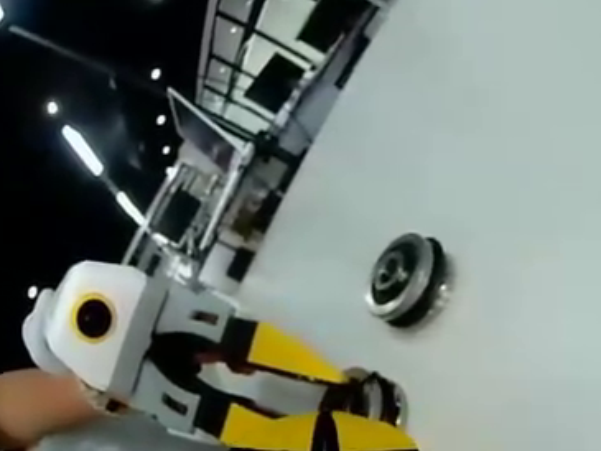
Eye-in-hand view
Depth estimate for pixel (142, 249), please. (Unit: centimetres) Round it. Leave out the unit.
533
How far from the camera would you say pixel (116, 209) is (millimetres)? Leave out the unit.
4640
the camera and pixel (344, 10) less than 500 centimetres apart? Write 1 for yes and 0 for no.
1
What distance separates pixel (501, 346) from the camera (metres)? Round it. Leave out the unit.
0.10
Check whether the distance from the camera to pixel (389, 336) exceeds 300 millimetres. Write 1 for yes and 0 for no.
0
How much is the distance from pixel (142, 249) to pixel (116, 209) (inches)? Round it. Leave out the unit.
37
